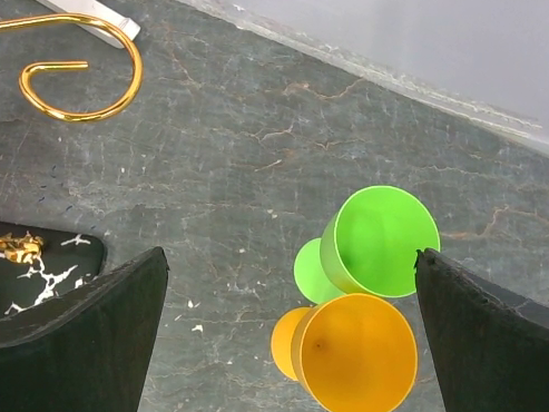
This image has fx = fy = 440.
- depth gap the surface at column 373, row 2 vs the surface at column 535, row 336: 370 mm
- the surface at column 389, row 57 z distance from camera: 512 mm
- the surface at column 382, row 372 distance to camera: 317 mm
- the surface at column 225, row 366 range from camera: 429 mm
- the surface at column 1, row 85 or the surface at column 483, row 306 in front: the surface at column 483, row 306
